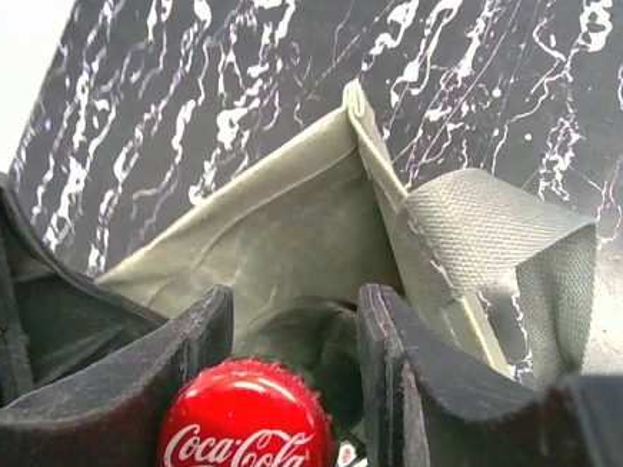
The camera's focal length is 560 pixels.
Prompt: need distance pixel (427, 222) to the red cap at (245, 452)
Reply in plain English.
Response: Somewhere around 12.3 cm.

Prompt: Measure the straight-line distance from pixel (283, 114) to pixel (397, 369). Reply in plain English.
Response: Roughly 48.1 cm.

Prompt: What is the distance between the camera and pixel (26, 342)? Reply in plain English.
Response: Approximately 19.0 cm.

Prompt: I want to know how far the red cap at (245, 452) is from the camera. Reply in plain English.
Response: It's about 8.6 cm away.

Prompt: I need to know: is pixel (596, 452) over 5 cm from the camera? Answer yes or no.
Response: No

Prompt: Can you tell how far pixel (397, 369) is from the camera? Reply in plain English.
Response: It's about 9.0 cm away.

